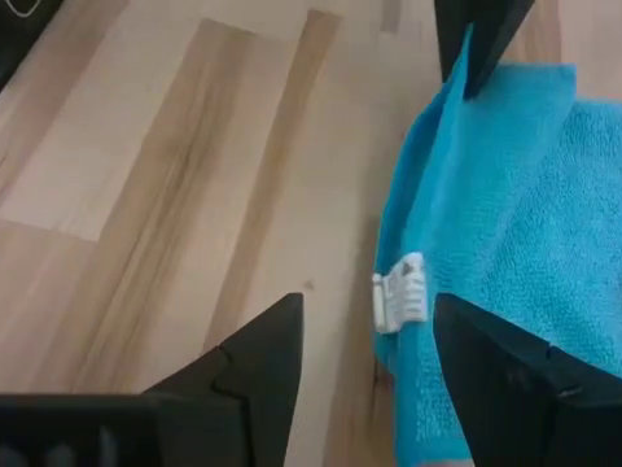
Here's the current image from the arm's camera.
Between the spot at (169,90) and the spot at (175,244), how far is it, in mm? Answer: 65 mm
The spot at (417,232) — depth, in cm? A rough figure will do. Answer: 14 cm
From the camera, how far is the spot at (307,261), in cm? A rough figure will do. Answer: 15 cm
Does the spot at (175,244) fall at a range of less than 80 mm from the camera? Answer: no
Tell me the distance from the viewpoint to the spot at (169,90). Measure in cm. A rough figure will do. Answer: 17 cm
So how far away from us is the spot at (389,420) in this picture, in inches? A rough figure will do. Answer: 5 in
